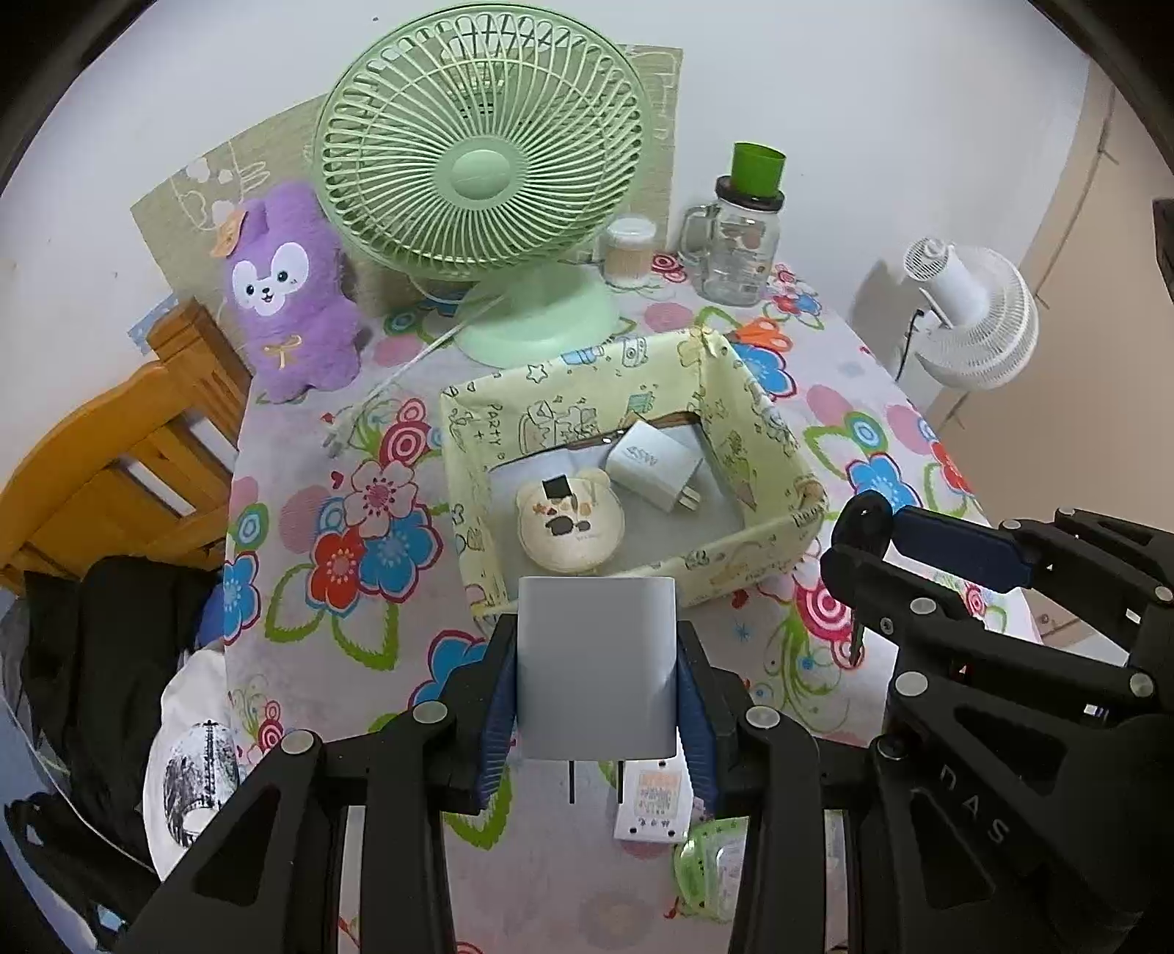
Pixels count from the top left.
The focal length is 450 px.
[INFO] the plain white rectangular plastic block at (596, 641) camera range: 0.102 m.
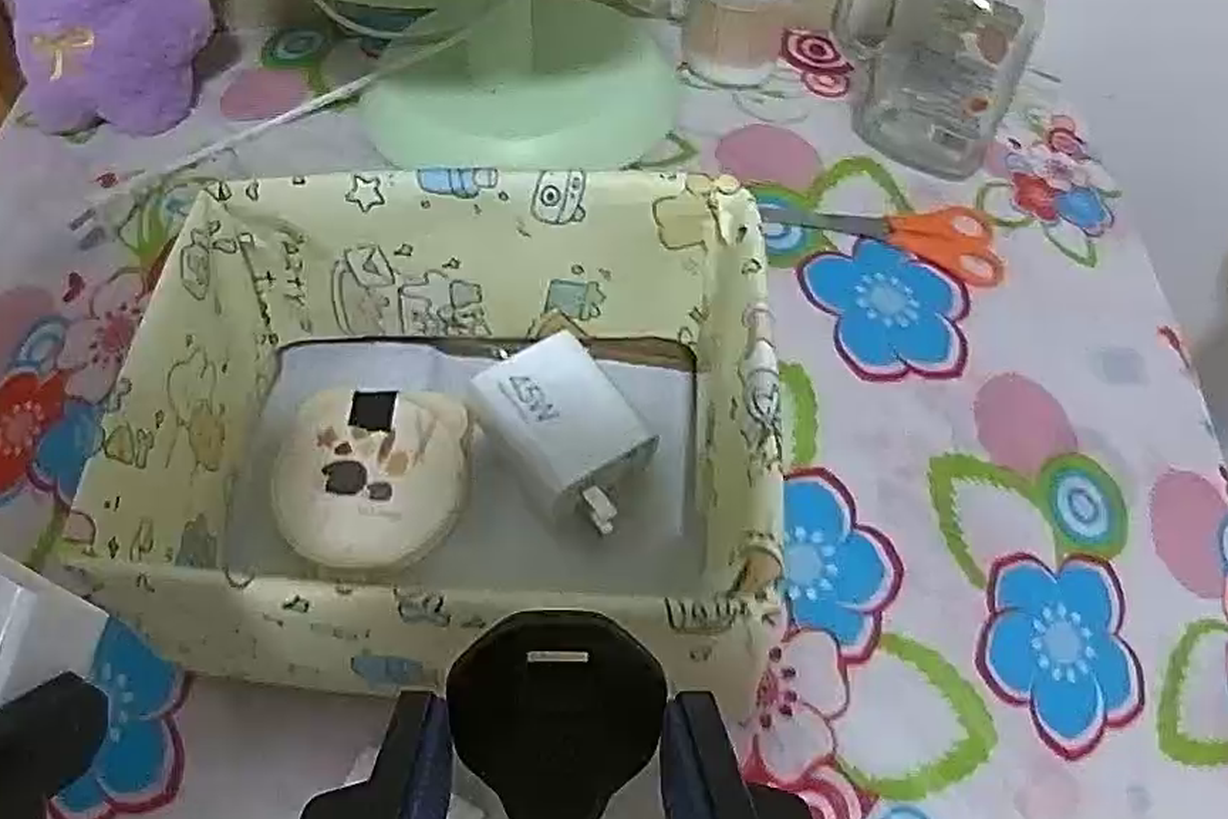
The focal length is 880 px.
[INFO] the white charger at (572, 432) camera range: 0.305 m.
